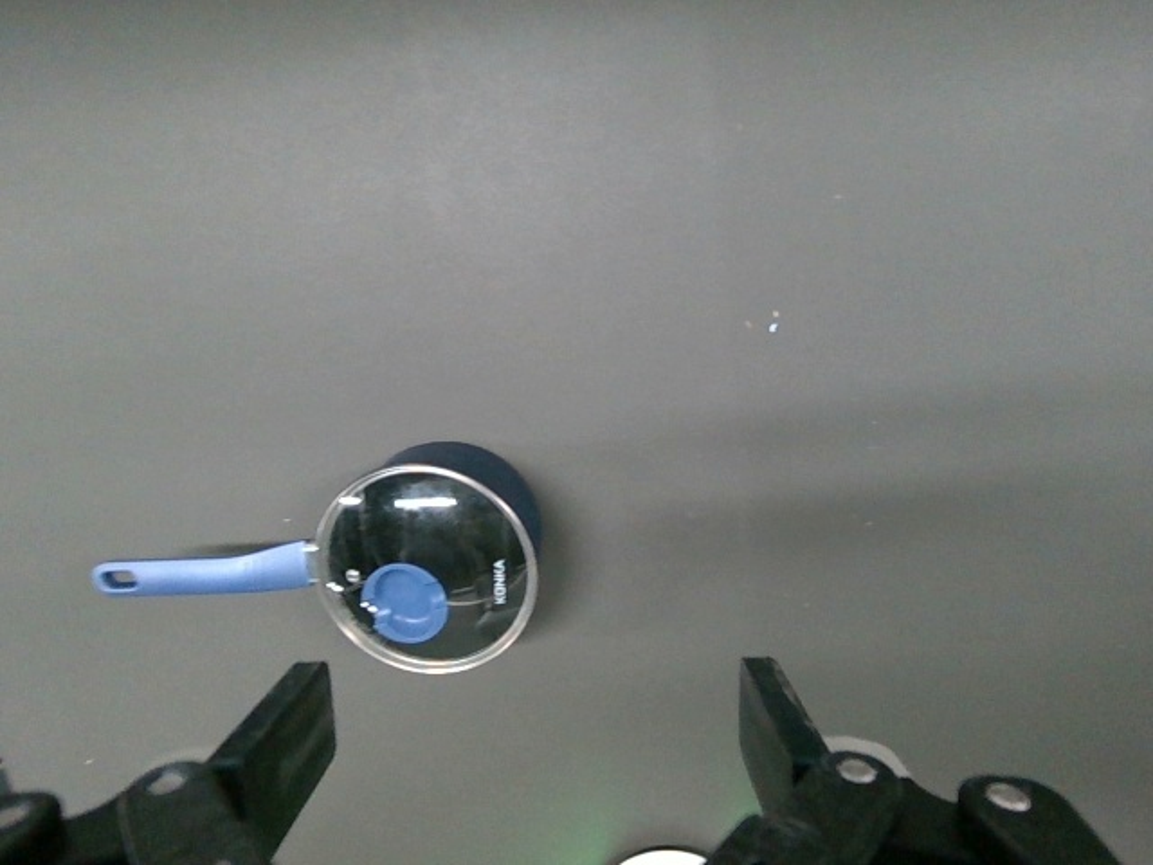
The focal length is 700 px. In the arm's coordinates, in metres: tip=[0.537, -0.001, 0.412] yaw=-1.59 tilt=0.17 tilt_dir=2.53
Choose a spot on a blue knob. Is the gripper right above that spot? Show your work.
Blue knob: at (406, 599)
Spot straight below the gripper: (618, 400)
Gap right in the picture ≈ -0.140 m
Gap up in the picture ≈ -0.115 m
Picture right, in the arm's axes = (cos(yaw), sin(yaw)) = (cos(-1.59), sin(-1.59)) = (-0.019, -1.000)
Picture up, in the arm's axes = (-sin(yaw), cos(yaw)) = (1.000, -0.019)
Move = gap right × picture right + gap up × picture up = -0.140 × (-0.019, -1.000) + (-0.115) × (1.000, -0.019) = (-0.112, 0.142) m
Goal = tip + move = (0.537, -0.001) + (-0.112, 0.142) = (0.425, 0.141) m
Length of the move = √((-0.112)² + 0.142²) = 0.181 m
Lined up (within 0.02 m)? 0.181 ≥ 0.02, so no
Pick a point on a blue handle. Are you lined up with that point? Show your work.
Blue handle: at (274, 568)
Spot straight below the gripper: (618, 400)
Gap right in the picture ≈ -0.267 m
Gap up in the picture ≈ -0.121 m
Picture right, in the arm's axes = (cos(yaw), sin(yaw)) = (cos(-1.59), sin(-1.59)) = (-0.019, -1.000)
Picture up, in the arm's axes = (-sin(yaw), cos(yaw)) = (1.000, -0.019)
Move = gap right × picture right + gap up × picture up = -0.267 × (-0.019, -1.000) + (-0.121) × (1.000, -0.019) = (-0.116, 0.269) m
Goal = tip + move = (0.537, -0.001) + (-0.116, 0.269) = (0.421, 0.268) m
Length of the move = √((-0.116)² + 0.269²) = 0.293 m
Lined up (within 0.02 m)? 0.293 ≥ 0.02, so no
